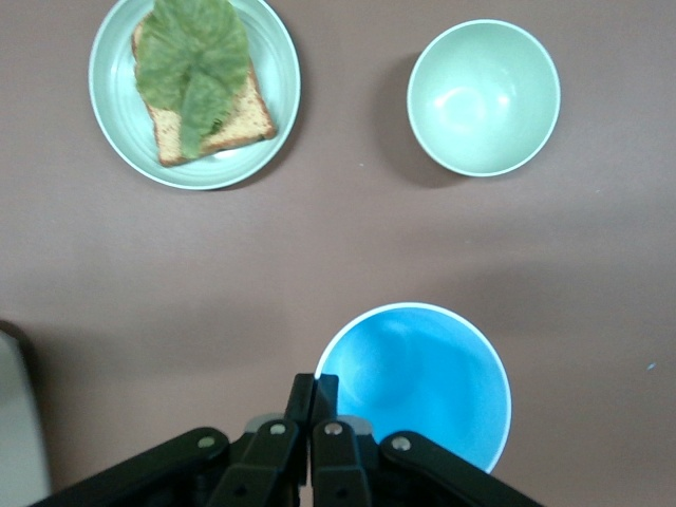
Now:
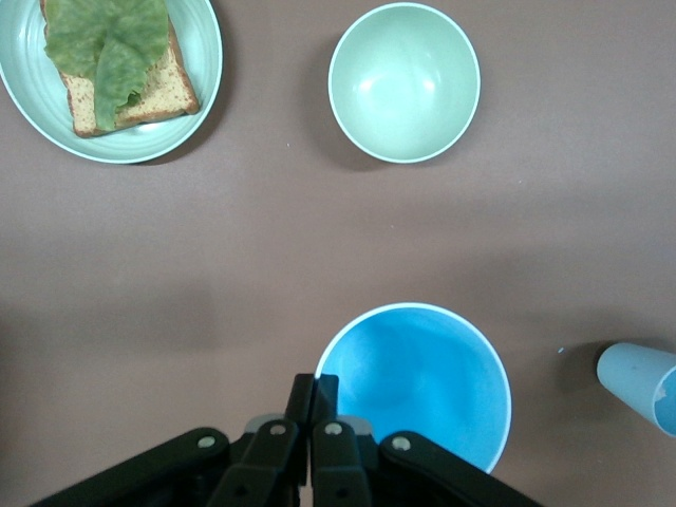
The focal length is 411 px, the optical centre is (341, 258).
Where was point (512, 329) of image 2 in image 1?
[597, 344]
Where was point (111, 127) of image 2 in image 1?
[195, 154]
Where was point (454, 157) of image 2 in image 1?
[529, 170]
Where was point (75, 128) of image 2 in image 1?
[160, 158]
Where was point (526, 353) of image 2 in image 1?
[613, 370]
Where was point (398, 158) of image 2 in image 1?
[476, 172]
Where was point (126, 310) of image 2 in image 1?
[203, 334]
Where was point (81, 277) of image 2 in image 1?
[161, 302]
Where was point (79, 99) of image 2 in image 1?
[164, 131]
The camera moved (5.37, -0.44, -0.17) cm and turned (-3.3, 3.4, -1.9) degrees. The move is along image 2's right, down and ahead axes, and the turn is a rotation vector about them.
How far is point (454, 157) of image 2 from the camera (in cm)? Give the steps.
In image 1: (529, 170)
Lens distortion: small
With the camera's turn undone = (529, 170) rotated by (3.3, -3.4, 1.9) degrees = (506, 153)
Parallax in x = 506 - 454 = 52 px
Pixels from centre = 506 - 341 = 165 px
Depth = (focal length * move right - pixels from centre * move ahead) / parallax = (411 * 5.37 - 165 * (-0.17)) / 52 = (2207.07 - (-28.05)) / 52 = 2235.12 / 52 = 43.0 cm
